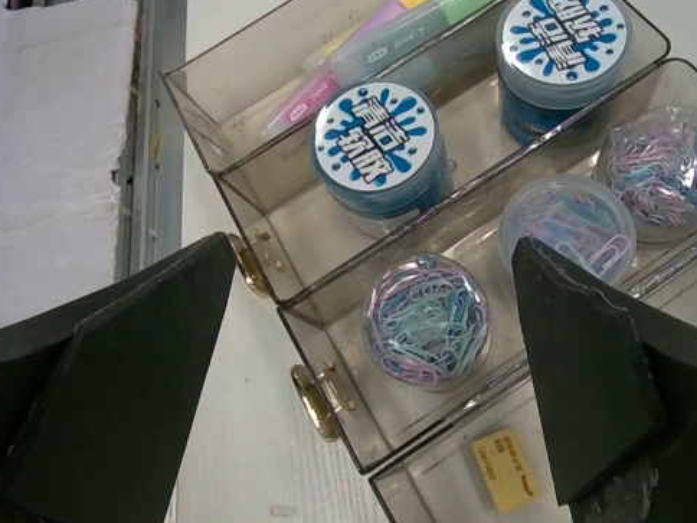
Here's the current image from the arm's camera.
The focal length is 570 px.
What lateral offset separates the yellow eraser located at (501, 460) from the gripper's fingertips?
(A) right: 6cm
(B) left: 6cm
(A) right: 6cm
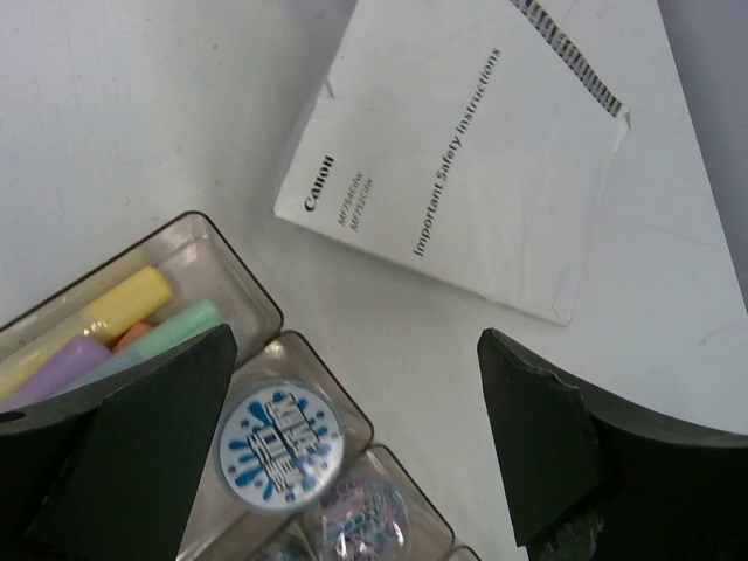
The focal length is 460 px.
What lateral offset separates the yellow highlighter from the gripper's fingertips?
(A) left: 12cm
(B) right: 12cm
(A) left: 12cm
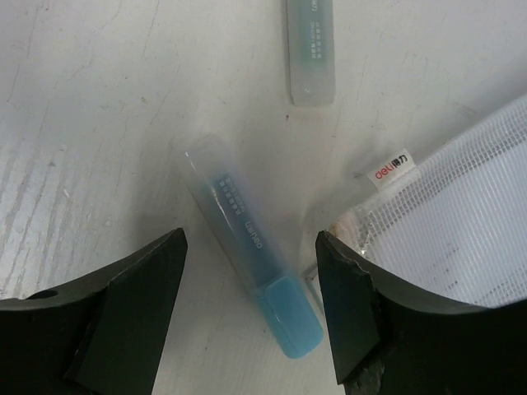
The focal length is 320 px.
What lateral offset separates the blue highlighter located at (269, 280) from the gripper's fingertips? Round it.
Right: 1cm.
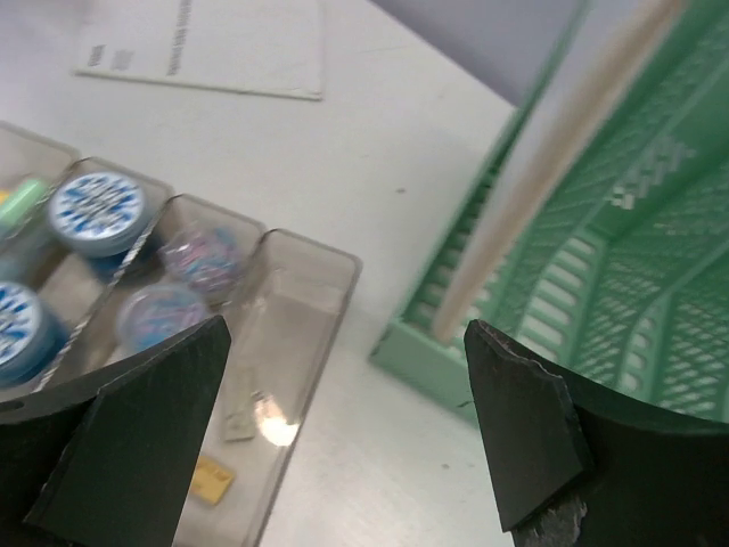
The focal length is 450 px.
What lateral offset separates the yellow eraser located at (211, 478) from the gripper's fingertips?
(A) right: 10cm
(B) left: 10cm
(B) left: 10cm
